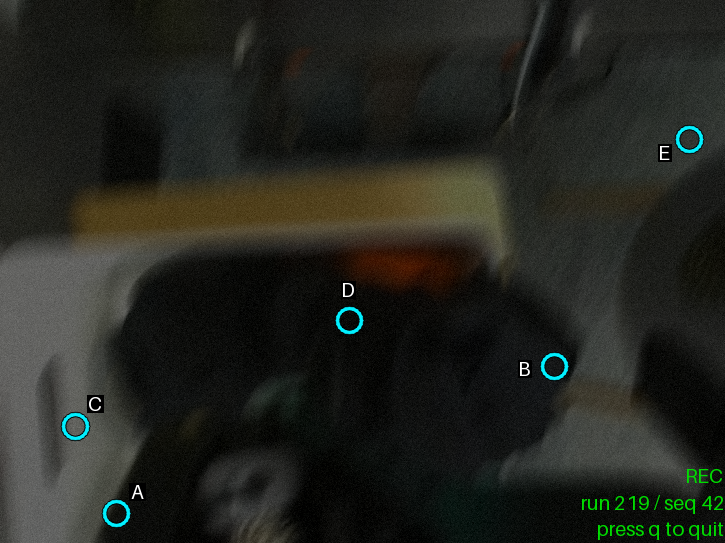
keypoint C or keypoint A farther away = keypoint C
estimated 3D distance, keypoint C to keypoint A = 49.0 centimeters
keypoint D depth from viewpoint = 42.4 centimeters
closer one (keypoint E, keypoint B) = keypoint B
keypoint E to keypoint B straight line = 109.3 centimeters
